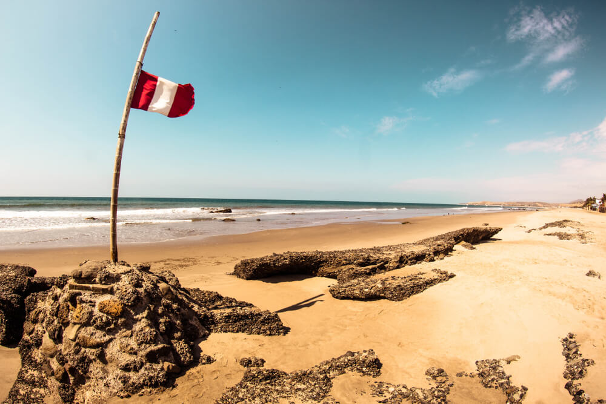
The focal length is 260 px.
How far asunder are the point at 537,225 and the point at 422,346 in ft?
76.3

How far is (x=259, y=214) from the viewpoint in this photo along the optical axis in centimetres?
3875

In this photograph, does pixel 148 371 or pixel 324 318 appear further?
pixel 324 318

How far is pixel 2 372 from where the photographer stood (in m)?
3.38

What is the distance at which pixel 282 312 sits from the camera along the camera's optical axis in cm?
546

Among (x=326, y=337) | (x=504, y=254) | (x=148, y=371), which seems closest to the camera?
(x=148, y=371)

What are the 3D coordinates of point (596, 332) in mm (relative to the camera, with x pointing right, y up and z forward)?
(4516, -2013, 4000)

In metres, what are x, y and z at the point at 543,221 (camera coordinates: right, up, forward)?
(22.20, -1.79, 24.03)

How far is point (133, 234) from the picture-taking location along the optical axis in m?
16.5

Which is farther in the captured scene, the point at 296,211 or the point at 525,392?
the point at 296,211

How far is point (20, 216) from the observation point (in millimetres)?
26484

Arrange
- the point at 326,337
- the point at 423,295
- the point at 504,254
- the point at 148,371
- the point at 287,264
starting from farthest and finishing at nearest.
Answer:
1. the point at 504,254
2. the point at 287,264
3. the point at 423,295
4. the point at 326,337
5. the point at 148,371

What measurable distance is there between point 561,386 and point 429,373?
1.46m

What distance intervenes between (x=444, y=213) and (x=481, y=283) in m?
50.4

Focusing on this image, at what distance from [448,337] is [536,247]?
854 centimetres

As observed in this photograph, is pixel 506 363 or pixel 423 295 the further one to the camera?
pixel 423 295

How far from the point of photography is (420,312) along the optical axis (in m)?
5.19

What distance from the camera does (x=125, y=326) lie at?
10.5ft

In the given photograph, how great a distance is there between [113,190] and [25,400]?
2.91 metres

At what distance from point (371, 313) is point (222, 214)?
109 feet

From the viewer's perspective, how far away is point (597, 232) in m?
14.6

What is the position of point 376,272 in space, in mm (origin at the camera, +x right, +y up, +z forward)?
(1972, -1883, 6965)

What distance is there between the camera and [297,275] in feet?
25.3
